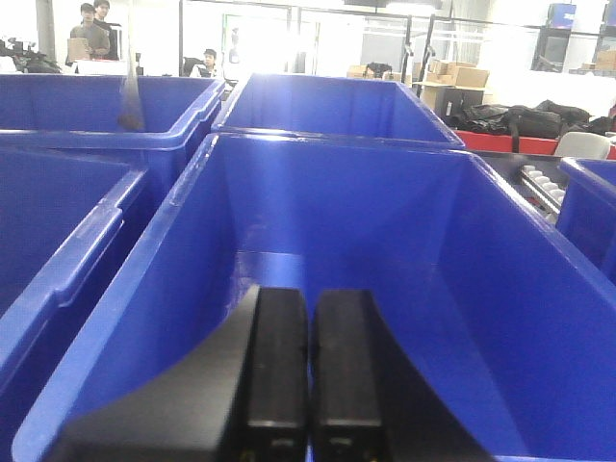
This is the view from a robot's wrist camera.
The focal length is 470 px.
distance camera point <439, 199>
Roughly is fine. The camera is 64cm from point <439, 199>.
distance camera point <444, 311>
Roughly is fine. The camera is 58cm from point <444, 311>.
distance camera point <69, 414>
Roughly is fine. The camera is 22cm from point <69, 414>.
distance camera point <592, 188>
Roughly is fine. The camera is 56cm from point <592, 188>.
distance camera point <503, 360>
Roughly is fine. The camera is 47cm from point <503, 360>.
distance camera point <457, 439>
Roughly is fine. The camera is 7cm from point <457, 439>.
